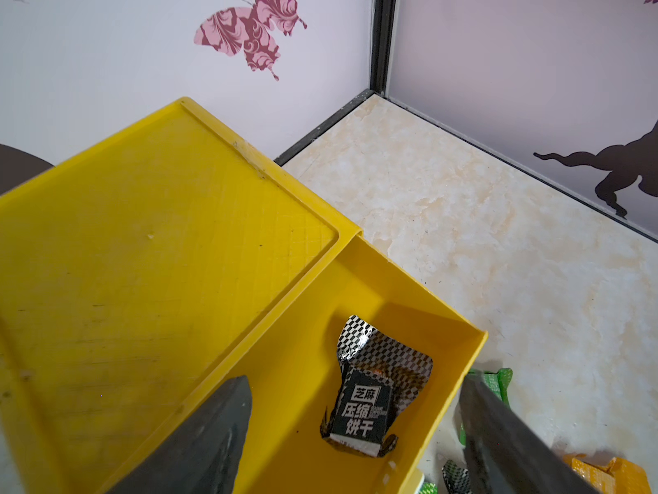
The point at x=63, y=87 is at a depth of 300mm.
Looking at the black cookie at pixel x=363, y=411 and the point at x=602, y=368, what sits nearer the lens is the black cookie at pixel x=363, y=411.
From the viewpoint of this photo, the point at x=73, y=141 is 329mm away.
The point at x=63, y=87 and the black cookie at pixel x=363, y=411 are 407mm apart.
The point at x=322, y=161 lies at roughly 514mm from the camera.
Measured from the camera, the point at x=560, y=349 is 341mm away.
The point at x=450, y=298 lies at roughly 380mm from the camera.
